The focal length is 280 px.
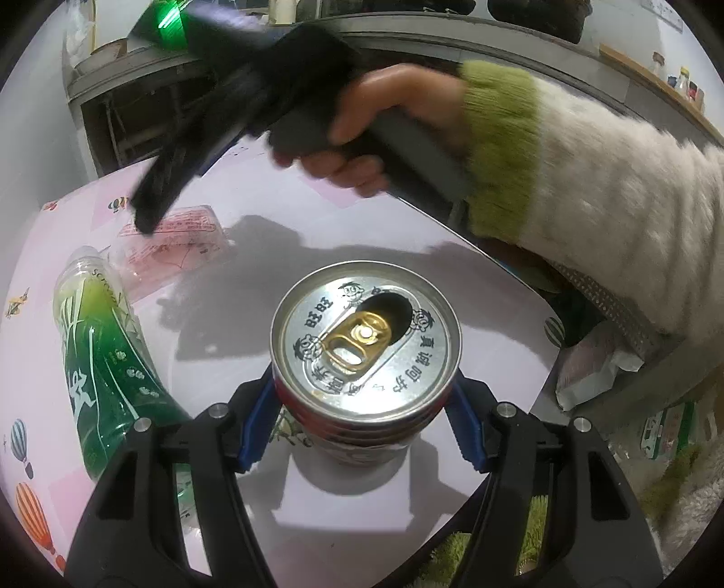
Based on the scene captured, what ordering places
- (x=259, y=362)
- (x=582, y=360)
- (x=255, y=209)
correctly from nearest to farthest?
(x=259, y=362)
(x=255, y=209)
(x=582, y=360)

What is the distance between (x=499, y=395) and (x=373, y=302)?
13.2cm

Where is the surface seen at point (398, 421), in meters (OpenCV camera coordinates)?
(0.010, 0.039, 0.075)

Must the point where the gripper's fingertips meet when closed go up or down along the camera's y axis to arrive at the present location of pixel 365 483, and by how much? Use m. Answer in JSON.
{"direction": "down", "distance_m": 0.072}

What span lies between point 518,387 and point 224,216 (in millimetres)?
318

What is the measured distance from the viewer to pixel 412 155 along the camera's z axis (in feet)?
0.475

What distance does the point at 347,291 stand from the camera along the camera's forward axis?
0.336 feet

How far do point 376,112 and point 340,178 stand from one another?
0.047m

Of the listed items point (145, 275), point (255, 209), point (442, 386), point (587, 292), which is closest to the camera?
point (442, 386)

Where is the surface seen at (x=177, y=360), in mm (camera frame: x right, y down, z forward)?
(-129, 50, 157)

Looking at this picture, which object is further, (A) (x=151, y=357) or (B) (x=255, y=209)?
(B) (x=255, y=209)

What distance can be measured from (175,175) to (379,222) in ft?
0.692

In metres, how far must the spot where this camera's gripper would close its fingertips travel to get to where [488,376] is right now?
0.103

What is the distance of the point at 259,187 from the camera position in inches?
12.26

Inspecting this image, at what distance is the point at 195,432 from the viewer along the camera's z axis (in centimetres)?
6.5

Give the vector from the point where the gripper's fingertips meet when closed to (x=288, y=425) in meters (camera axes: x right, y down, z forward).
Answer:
(-0.043, 0.045, 0.012)

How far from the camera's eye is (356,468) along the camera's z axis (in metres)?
0.130

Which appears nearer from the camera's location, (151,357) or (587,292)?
(151,357)

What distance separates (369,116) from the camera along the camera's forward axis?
0.406 feet

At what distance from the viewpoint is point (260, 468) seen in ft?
0.403

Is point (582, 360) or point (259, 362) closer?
point (259, 362)

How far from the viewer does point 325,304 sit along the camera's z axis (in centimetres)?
9.9

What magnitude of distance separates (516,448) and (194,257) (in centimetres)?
26.1

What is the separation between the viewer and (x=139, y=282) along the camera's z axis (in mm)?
196

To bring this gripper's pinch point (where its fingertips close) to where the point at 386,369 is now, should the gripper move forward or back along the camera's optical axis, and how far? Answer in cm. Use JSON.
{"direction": "back", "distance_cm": 4.7}

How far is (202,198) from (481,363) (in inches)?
13.69

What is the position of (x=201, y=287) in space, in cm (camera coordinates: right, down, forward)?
(-13.4, 0.0, 20.2)
